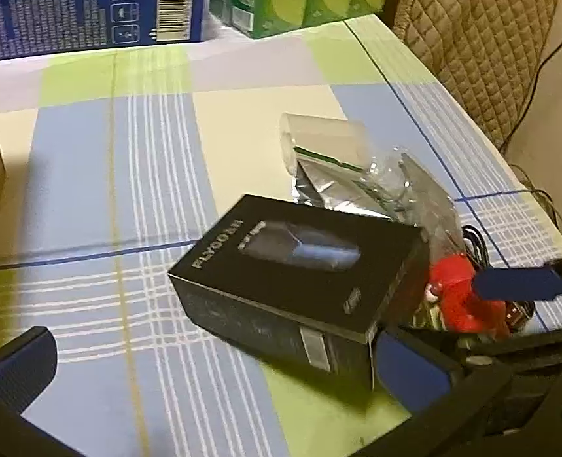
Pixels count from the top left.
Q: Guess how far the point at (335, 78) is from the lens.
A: 50.4 centimeters
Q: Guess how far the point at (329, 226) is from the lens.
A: 27.5 centimeters
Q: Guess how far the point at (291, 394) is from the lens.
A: 27.5 centimeters
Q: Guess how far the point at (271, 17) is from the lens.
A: 52.4 centimeters
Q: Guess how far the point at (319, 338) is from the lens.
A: 23.2 centimeters
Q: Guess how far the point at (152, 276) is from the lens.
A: 31.1 centimeters
